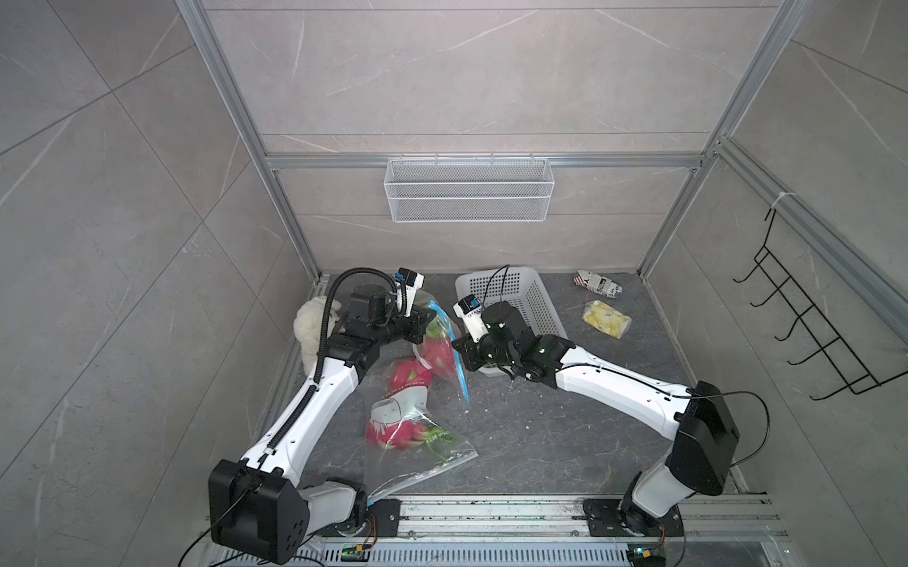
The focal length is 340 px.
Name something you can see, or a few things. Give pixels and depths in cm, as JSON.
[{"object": "white red toy car", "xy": [598, 284], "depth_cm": 115.1}, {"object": "black wire hook rack", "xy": [767, 259], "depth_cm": 77.1}]
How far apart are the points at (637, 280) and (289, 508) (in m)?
1.24
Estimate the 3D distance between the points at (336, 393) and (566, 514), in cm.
59.2
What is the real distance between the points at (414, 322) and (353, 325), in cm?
12.6
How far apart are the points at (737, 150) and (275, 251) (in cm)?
127.5
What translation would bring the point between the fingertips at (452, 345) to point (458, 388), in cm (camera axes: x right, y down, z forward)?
1.4, 10.2, 0.6
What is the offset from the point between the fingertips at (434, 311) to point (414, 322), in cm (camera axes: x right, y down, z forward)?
-3.4, 1.9, -9.9
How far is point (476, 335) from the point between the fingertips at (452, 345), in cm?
11.5
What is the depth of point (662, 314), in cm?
117.7
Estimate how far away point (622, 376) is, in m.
0.51
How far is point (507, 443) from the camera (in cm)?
85.2
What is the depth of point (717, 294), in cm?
94.0
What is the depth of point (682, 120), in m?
0.87
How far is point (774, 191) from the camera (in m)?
0.73
